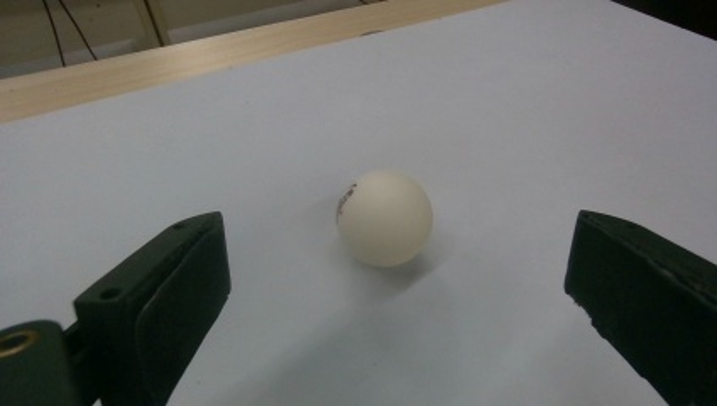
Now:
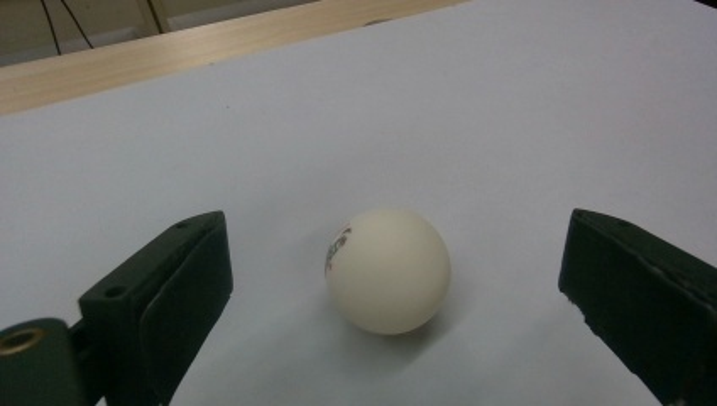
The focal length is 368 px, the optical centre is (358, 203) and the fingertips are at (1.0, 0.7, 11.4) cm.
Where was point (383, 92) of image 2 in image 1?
[379, 91]
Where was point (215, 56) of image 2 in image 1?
[215, 66]
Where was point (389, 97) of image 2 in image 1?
[385, 95]
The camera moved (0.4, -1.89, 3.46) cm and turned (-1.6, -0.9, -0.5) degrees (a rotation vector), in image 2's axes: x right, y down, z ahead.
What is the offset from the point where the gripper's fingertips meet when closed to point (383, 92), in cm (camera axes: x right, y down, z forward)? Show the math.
In image 1: (379, 91)
Lens distortion: small
With the camera's turn undone = (379, 91) rotated by (1.6, 0.9, 0.5) degrees = (386, 80)
Parallax in y = 80 - 92 = -12 px
Pixels from centre = 80 - 203 = -123 px
Depth = (focal length × move down - pixels from centre × move ahead) / parallax = (368 × (-1.89) - (-123) × 3.46) / (-12) = (-695.52 - (-425.58)) / (-12) = -269.94 / (-12) = 22.5 cm
Right of the camera = (x - centre x) × depth / focal length = (383 - 358) × 22.5 / 368 = 1.5 cm
Down from the camera = (y - centre y) × depth / focal length = (92 - 203) × 22.5 / 368 = -6.8 cm
From the fingertips = (right, down, depth) - fingertips = (1.5, -6.8, 22.5) - (1.0, 0.7, 11.4) = (0.5, -7.5, 11.1) cm
Between the fingers? no
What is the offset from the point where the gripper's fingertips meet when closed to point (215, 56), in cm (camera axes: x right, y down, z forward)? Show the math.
In image 1: (215, 66)
Lens distortion: small
With the camera's turn undone = (215, 66) rotated by (1.6, 0.9, 0.5) degrees = (221, 54)
Parallax in x = 221 - 215 = 6 px, too small to triangulate
Depth ≈ 27.6 cm
Right of the camera = (x - centre x) × depth / focal length = (215 - 358) × 27.6 / 368 = -10.7 cm
Down from the camera = (y - centre y) × depth / focal length = (56 - 203) × 27.6 / 368 = -11.0 cm
From the fingertips = (right, down, depth) - fingertips = (-10.7, -11.0, 27.6) - (1.0, 0.7, 11.4) = (-11.7, -11.7, 16.2) cm
Between the fingers? no
